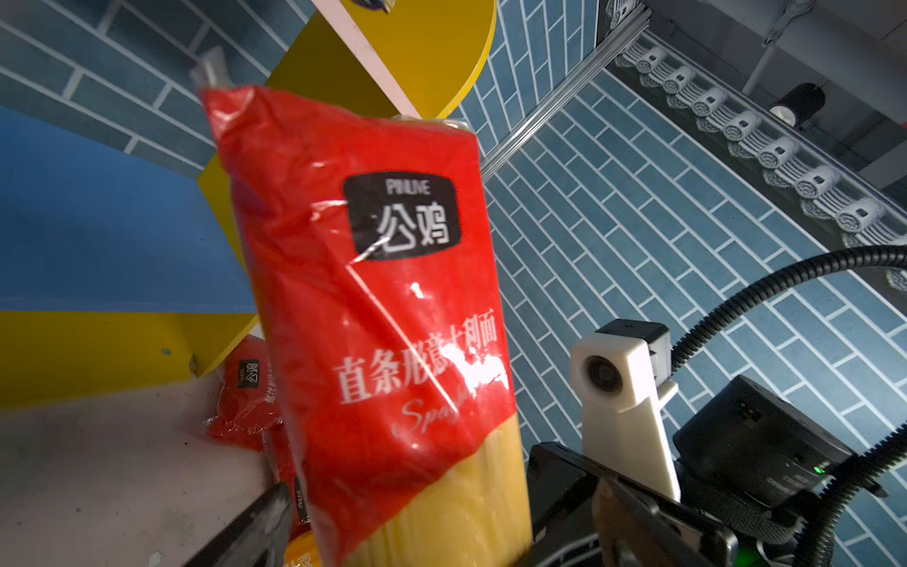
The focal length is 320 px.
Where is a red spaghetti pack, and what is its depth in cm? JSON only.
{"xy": [357, 195], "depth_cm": 8.1}
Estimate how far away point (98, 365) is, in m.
0.332
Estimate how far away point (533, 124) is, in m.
0.791
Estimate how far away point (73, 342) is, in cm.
32.7
